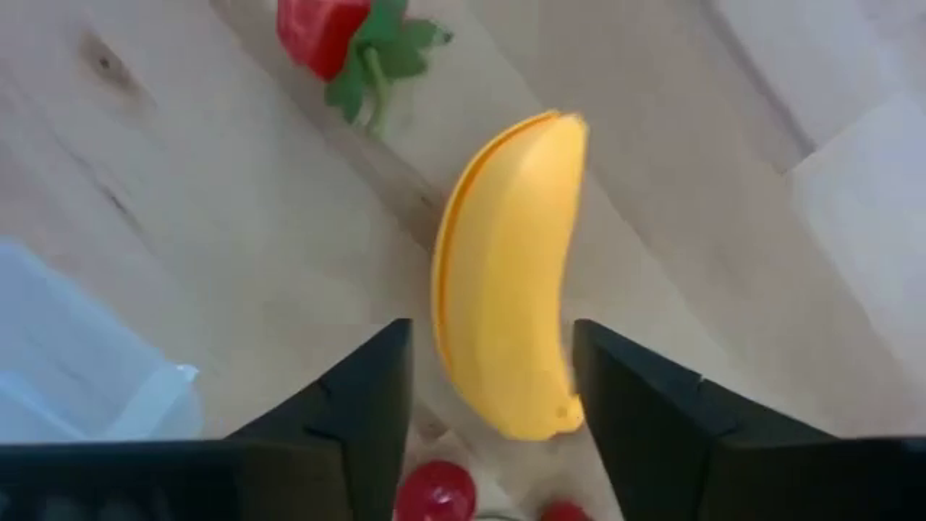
How far does the arm still need to advance before the fingertips are even with the yellow banana @ (510,272)? [cm] A rough figure will do. Return JSON.
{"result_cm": 2}
How far up or down in the gripper frame must the TCP shift to be aligned with the yellow banana @ (510,272)? [cm] A rough figure will do. Return JSON. Count down as positive.
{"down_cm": -1}
